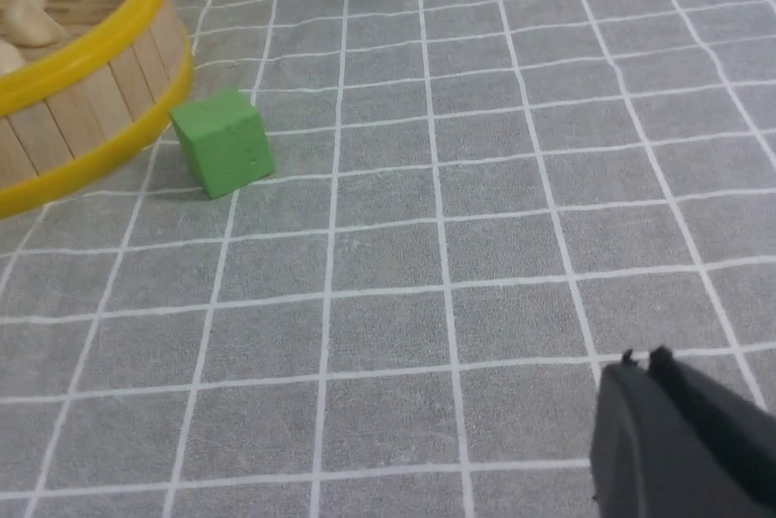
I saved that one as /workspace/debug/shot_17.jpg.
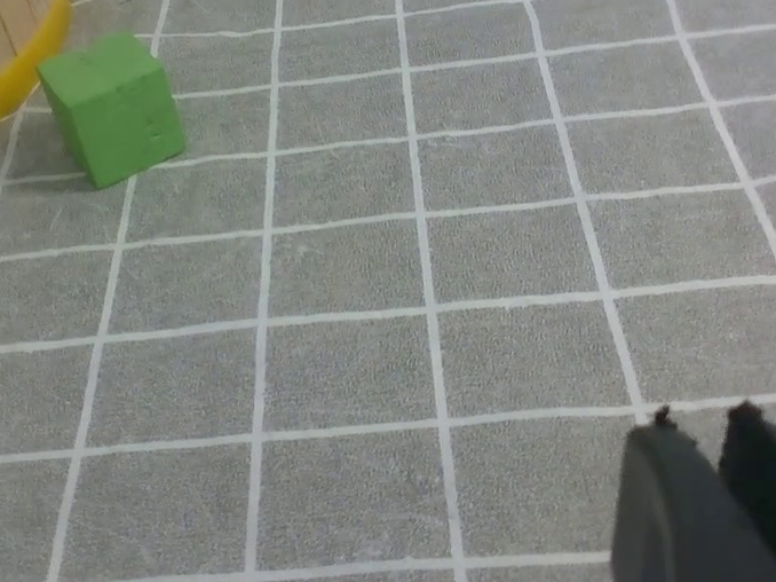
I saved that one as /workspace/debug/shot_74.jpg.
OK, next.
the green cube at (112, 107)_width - 1.6 in
